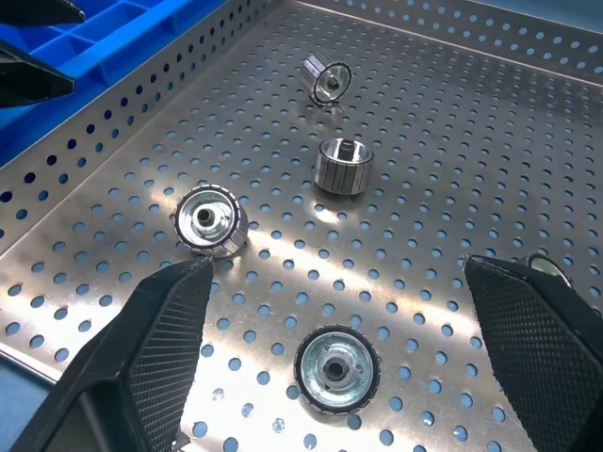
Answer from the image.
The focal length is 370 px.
<question>teleop here, will the metal roller at (344, 164) fit between the pads at 2 centimetres open? Reply YES or NO.</question>
<answer>NO</answer>
<question>What is the distance between the camera and the metal roller at (344, 164)?</question>
<answer>23.9 centimetres</answer>
